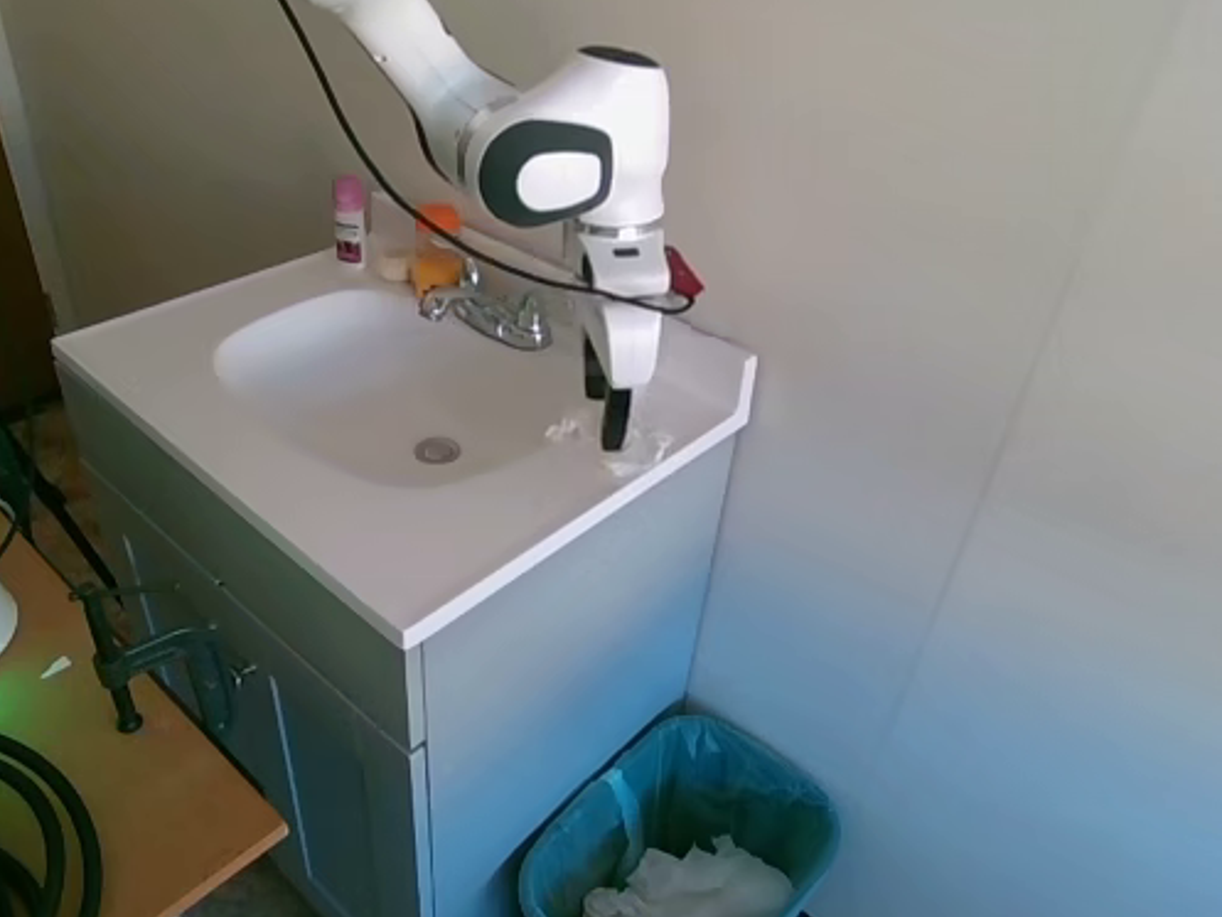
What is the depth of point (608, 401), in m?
0.870
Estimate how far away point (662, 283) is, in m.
0.781
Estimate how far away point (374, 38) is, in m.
0.742
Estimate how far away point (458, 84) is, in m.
0.795
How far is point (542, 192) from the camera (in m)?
0.736
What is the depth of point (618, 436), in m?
0.901
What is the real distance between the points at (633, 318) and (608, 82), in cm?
18.1
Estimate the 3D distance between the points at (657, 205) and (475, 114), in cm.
16.7
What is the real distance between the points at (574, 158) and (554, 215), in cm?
4.5
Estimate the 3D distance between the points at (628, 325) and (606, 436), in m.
0.142
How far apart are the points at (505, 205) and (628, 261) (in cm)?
11.5
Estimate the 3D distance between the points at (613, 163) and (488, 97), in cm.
11.3
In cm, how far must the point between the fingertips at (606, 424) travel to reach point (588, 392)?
4.4
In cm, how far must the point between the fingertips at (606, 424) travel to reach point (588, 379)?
5.0
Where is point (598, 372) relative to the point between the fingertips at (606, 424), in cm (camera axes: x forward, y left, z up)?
1.3, 0.6, 5.2
